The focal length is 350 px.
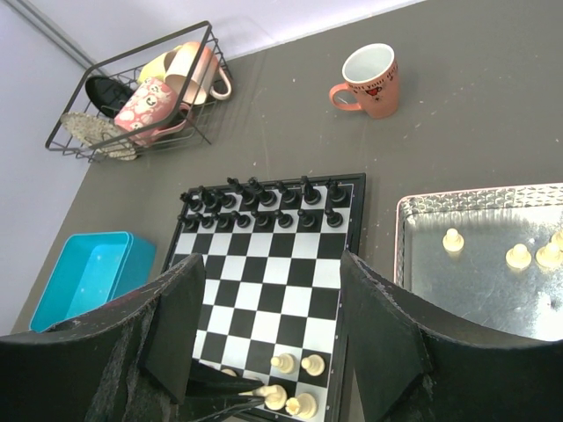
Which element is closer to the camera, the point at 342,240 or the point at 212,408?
the point at 212,408

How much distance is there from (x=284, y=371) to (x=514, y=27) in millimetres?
552

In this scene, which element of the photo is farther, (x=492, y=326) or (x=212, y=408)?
(x=492, y=326)

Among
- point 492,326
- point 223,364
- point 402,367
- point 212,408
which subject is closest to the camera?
point 402,367

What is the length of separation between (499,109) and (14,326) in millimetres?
963

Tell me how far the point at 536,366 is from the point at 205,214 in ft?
1.782

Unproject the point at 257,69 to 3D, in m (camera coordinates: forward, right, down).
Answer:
(0.719, -0.050, -0.303)

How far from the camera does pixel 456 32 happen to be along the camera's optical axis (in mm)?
521

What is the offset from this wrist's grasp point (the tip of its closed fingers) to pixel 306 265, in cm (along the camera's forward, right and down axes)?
(28.8, 3.5, 4.5)

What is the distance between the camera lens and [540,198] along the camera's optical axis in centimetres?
34.8

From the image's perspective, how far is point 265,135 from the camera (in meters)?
0.613

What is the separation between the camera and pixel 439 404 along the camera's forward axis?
0.064m

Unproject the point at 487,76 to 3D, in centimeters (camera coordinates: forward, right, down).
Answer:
(46.3, 28.0, -18.6)

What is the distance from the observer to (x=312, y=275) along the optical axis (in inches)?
16.81

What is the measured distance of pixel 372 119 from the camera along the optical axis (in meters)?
0.521

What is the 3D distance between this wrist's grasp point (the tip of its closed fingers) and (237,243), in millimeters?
359

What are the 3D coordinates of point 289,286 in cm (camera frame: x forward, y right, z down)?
(43.4, 1.1, 9.1)

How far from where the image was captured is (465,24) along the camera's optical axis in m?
0.520

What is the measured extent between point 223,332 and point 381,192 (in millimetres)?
278

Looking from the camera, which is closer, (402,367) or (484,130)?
(402,367)

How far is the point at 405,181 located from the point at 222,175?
317 mm

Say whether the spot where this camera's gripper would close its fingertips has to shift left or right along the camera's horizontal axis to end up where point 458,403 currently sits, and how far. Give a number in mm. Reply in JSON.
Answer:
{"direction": "right", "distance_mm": 34}

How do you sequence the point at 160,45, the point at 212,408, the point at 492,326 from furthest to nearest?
the point at 160,45
the point at 492,326
the point at 212,408

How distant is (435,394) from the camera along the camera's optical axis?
2.48 inches

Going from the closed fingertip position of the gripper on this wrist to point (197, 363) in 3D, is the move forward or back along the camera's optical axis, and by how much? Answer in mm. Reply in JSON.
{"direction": "forward", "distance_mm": 162}

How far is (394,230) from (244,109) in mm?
396

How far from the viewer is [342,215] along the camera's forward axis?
17.54 inches
